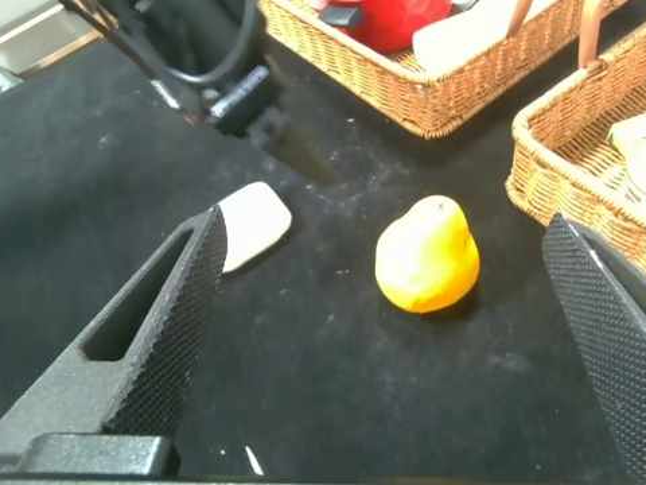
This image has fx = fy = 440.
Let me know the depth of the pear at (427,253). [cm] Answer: Depth: 27.5 centimeters.
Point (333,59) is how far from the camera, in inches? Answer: I'd say 18.5 inches.
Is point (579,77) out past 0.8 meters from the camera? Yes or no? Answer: No
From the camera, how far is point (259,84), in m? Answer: Roughly 0.258 meters from the viewpoint.
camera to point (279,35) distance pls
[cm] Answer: Looks like 55.7 centimeters.
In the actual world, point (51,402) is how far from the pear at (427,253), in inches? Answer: Around 9.1 inches, point to point.
